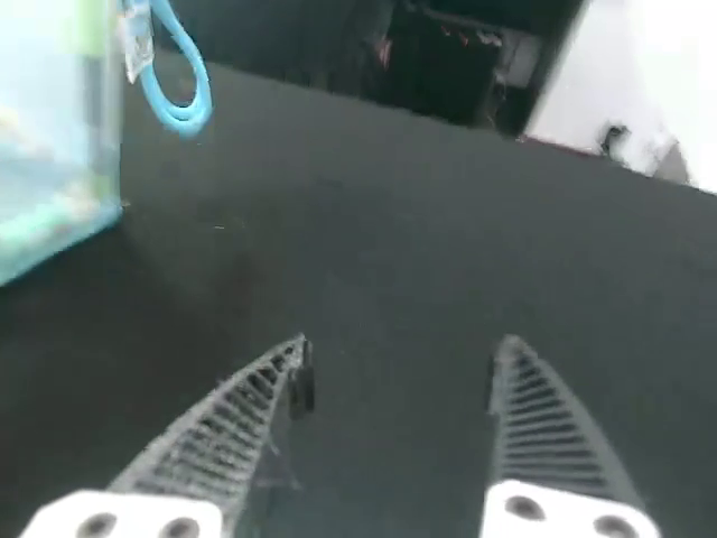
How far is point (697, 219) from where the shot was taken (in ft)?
1.21

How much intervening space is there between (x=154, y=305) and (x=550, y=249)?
251 millimetres

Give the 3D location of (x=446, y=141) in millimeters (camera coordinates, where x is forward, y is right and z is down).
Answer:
(414, 77, -99)

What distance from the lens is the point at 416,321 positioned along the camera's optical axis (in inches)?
11.42

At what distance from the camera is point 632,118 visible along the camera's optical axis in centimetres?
152.8

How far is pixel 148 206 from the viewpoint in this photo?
0.34 metres

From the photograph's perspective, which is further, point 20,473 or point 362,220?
point 362,220

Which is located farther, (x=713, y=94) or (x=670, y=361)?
(x=713, y=94)

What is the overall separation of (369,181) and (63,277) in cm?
20.7

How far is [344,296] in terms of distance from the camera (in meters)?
0.30

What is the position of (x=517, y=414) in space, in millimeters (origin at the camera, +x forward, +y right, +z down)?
(102, 33, 30)

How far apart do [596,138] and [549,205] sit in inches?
56.26

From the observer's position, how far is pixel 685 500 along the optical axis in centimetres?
23.1

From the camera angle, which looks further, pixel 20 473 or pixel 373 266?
pixel 373 266

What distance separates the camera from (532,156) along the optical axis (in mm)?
410

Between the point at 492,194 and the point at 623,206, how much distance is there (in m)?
0.10

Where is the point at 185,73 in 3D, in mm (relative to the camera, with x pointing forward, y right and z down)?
(464, -152, -173)

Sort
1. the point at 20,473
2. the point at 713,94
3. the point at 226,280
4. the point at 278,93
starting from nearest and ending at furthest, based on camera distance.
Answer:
the point at 20,473, the point at 226,280, the point at 278,93, the point at 713,94

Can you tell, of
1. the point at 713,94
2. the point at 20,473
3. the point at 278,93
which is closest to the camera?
the point at 20,473

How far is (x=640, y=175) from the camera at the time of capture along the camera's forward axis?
40.3cm

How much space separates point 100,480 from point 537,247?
280 millimetres

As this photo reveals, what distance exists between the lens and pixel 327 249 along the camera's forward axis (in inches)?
12.70

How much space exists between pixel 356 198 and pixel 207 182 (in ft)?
0.35
